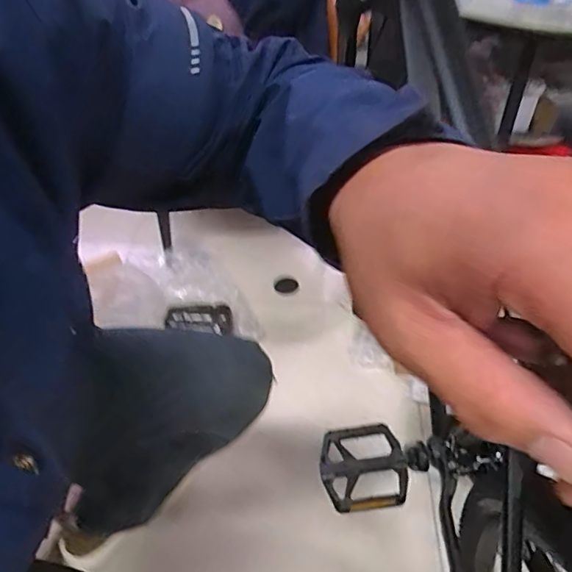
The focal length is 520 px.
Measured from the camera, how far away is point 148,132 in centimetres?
32.5

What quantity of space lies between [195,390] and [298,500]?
0.48 m

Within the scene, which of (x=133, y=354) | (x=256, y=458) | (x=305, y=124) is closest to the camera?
(x=305, y=124)

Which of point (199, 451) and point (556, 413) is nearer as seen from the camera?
point (556, 413)

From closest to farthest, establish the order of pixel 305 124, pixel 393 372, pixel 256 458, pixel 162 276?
pixel 305 124, pixel 256 458, pixel 393 372, pixel 162 276

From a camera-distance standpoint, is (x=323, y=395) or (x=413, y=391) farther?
(x=323, y=395)

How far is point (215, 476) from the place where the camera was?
101.5 cm

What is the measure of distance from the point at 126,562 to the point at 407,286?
931mm

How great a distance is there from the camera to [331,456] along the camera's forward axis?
2.034 ft

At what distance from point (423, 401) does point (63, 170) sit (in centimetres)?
100.6

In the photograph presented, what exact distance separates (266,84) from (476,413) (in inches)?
10.21

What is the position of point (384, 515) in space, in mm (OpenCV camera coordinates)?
(185, 431, 977)

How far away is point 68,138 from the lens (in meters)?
0.28

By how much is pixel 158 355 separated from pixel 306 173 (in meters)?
0.47

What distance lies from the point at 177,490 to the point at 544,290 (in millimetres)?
982

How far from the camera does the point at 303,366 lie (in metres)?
1.31

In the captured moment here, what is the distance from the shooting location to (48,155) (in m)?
0.27

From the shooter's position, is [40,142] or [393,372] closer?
[40,142]

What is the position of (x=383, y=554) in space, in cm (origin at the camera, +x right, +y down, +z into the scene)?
(17.6, 48.6, 94.0)

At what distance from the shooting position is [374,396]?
121.1 centimetres

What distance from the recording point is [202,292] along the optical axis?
1317 mm

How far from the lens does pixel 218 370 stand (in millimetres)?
672

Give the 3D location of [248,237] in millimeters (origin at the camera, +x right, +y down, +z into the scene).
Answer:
(-106, -140, 1489)
